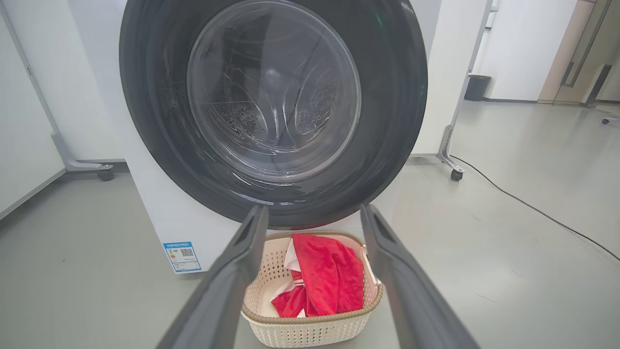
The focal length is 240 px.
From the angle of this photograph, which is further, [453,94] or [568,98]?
[568,98]

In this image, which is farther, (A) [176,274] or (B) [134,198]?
(B) [134,198]

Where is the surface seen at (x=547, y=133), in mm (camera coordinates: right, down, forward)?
(1986, -450, 1905)

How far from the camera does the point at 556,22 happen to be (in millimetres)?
2435

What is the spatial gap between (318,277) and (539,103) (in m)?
4.188

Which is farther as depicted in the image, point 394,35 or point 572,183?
point 572,183

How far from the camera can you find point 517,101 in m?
2.925

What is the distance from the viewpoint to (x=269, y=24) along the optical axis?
38.1 cm

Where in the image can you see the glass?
(274, 91)

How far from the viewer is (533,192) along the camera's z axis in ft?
3.523

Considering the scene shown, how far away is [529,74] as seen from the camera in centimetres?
273.1

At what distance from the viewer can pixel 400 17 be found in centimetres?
30.5

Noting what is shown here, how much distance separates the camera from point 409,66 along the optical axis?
33.7 cm

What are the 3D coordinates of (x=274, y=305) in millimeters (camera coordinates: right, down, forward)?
(-80, 265, 529)

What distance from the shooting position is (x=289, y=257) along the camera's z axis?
1.738ft

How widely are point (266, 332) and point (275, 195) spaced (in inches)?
9.39

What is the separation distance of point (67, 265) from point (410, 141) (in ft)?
2.953

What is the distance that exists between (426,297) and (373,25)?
38.1 cm
